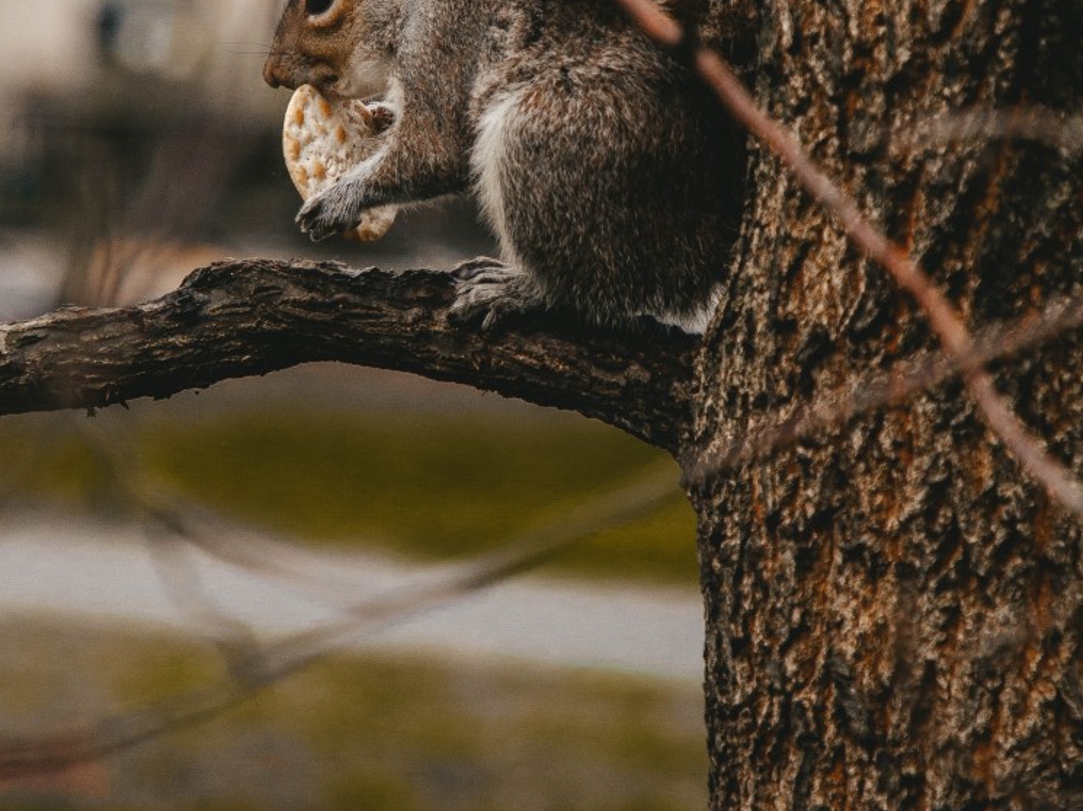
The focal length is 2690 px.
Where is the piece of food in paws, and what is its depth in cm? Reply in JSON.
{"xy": [330, 151], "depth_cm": 96.9}
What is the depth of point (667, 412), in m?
0.72
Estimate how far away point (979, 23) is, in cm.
63.4
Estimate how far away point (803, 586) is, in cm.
65.2
